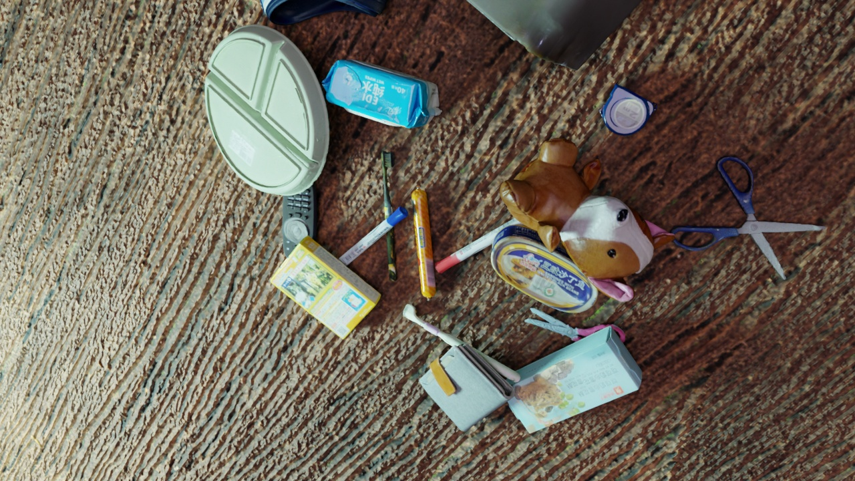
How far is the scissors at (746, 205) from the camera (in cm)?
74.0
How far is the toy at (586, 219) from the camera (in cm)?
72.9
